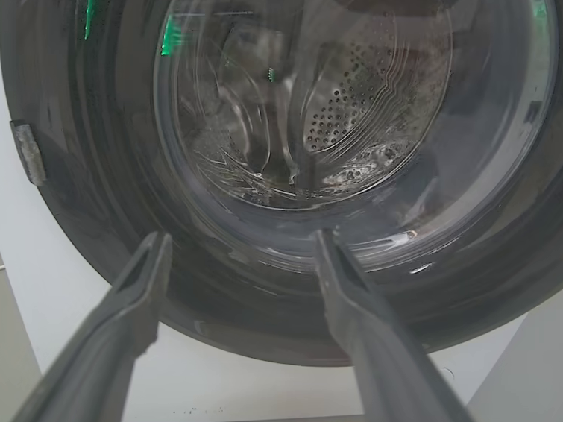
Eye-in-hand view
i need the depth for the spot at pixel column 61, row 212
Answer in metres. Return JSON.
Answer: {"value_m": 0.276}
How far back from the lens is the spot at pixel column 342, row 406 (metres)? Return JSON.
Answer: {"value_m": 0.539}
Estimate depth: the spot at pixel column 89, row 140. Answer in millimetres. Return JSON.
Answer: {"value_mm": 263}
